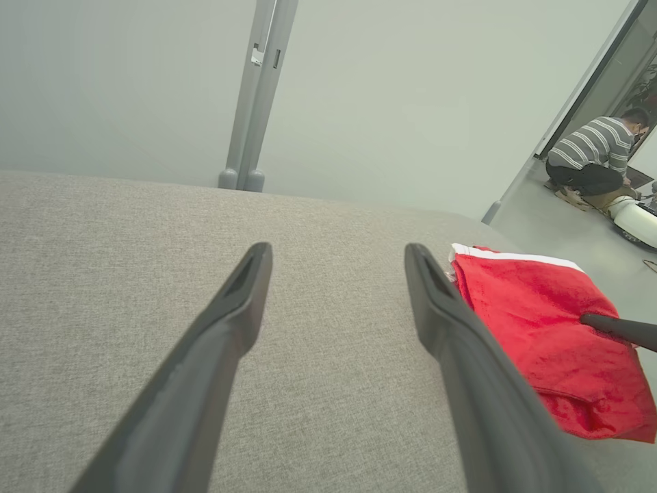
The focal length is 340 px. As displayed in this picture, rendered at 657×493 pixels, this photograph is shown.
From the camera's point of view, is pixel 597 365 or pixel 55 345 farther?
pixel 597 365

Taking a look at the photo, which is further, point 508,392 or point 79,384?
point 79,384

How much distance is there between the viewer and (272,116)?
2.248 feet

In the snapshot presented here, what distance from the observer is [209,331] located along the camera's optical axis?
3.03 inches

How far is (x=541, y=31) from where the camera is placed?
0.811 metres

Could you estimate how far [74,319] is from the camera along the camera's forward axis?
0.671ft

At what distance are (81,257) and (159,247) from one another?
56 millimetres

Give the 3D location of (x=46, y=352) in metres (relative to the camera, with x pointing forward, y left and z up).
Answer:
(0.184, 0.160, -0.061)

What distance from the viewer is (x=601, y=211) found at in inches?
104.89

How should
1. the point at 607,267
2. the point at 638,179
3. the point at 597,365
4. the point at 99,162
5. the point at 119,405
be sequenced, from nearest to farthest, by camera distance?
the point at 119,405 → the point at 597,365 → the point at 99,162 → the point at 607,267 → the point at 638,179

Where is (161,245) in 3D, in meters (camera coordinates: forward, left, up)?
(0.283, 0.143, 0.001)

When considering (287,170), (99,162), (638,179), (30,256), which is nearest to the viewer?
(30,256)

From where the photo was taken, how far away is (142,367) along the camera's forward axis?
199mm

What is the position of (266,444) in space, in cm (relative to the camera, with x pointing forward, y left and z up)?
(19.2, 3.5, -11.4)

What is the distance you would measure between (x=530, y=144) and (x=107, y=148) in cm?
118.3

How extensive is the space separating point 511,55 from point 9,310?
3.466 ft

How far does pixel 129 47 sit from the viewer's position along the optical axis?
0.505 metres

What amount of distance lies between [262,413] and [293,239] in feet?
0.627

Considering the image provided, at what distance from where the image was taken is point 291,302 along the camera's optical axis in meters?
0.284

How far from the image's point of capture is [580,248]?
1931 millimetres

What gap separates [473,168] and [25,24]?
107.8cm

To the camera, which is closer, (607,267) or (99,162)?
(99,162)

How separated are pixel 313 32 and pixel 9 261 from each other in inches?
23.86
